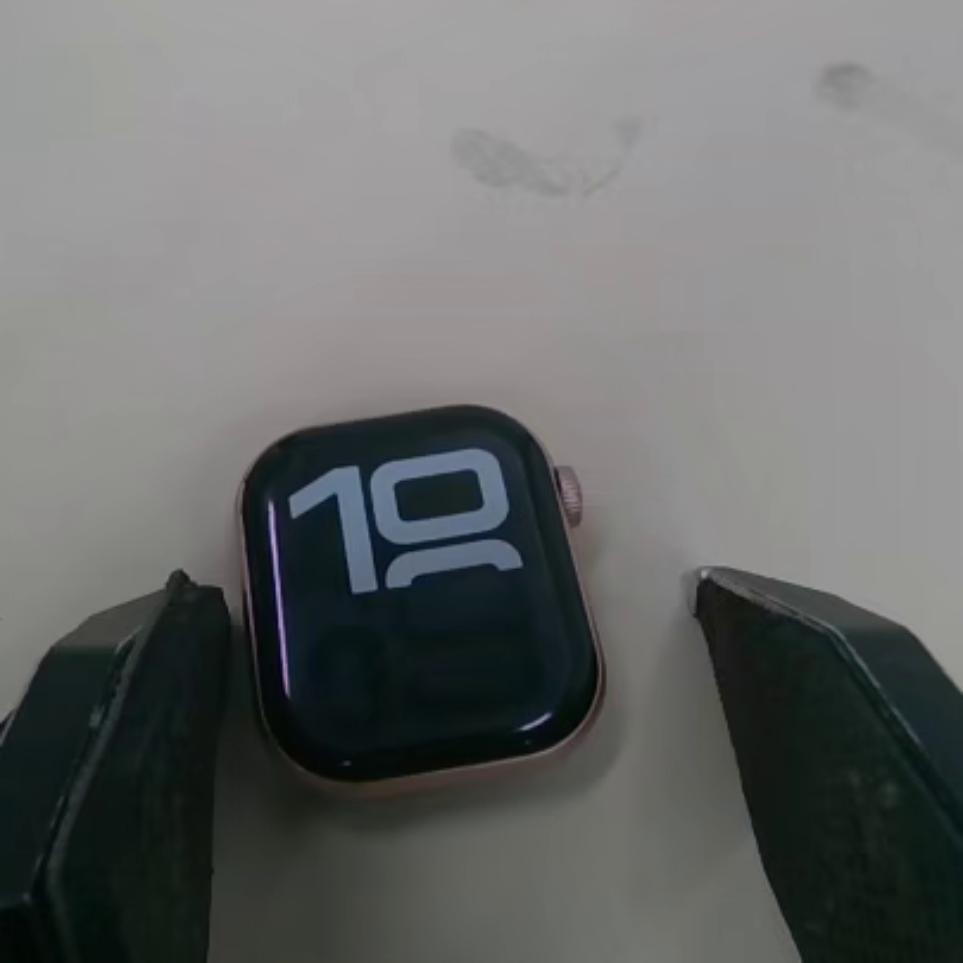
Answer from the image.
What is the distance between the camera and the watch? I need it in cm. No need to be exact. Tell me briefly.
Roughly 9cm from the viewpoint.

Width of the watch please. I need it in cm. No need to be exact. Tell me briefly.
The watch: about 3cm.

